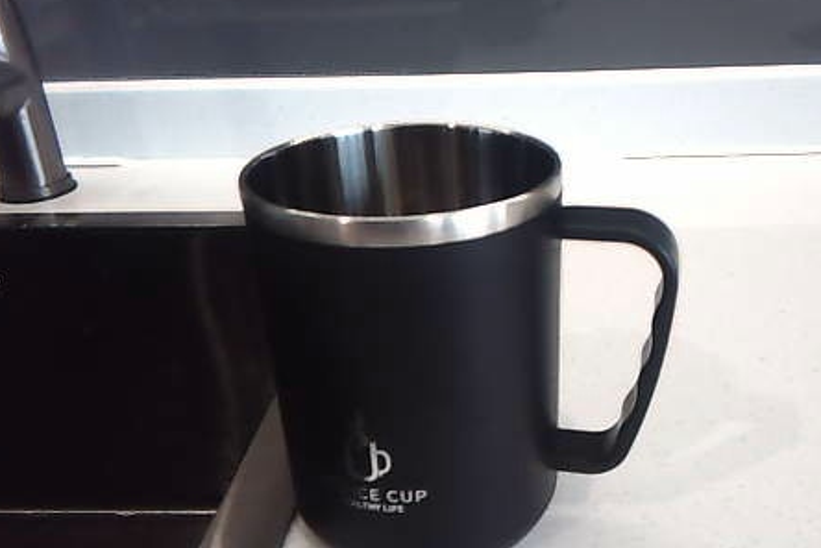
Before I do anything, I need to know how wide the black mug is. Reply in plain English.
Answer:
Close to 104 millimeters.
